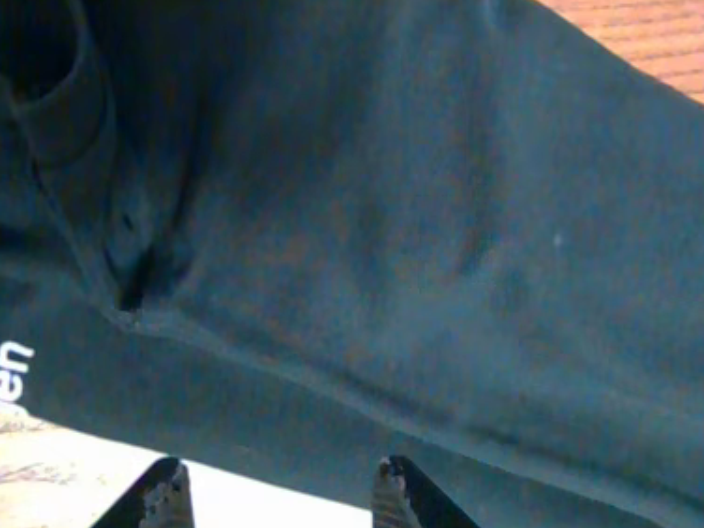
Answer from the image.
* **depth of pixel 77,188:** 15 cm
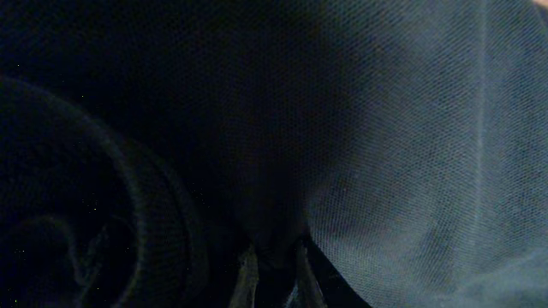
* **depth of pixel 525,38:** 9 cm
